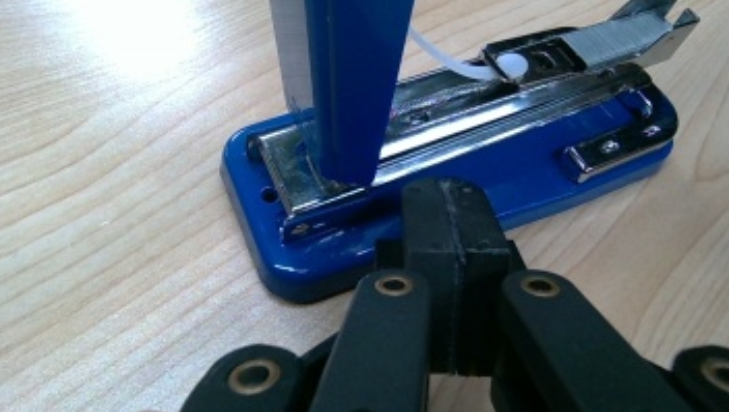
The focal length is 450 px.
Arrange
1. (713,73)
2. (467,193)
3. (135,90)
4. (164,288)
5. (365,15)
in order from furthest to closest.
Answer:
(713,73), (135,90), (164,288), (467,193), (365,15)

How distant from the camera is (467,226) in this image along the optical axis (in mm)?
68

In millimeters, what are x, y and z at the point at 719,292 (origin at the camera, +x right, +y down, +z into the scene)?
(98, 24, 117)

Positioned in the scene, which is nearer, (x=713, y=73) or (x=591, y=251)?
(x=591, y=251)

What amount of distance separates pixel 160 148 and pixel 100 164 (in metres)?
0.015

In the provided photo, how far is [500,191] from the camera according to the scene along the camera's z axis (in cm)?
11.7

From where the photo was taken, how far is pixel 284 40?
3.28 inches

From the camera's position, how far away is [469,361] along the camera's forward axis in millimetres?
63

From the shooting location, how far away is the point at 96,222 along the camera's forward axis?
114 millimetres

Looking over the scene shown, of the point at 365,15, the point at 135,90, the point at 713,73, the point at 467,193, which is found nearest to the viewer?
the point at 365,15

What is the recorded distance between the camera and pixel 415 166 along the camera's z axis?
0.348 feet

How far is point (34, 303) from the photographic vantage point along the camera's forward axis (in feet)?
0.337

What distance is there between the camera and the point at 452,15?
0.174m

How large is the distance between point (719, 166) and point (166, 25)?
0.193 m

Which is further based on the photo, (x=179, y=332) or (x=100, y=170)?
(x=100, y=170)

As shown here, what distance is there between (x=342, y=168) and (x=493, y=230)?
33 mm

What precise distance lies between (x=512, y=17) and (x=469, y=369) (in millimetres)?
158

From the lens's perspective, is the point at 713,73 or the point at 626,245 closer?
the point at 626,245

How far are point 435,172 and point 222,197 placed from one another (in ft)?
0.185

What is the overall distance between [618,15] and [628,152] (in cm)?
3.9

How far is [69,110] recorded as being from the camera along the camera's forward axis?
133mm

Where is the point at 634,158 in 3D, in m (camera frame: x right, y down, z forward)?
(0.078, -0.014, 0.125)

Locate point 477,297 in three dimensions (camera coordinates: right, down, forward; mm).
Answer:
(16, 13, 61)
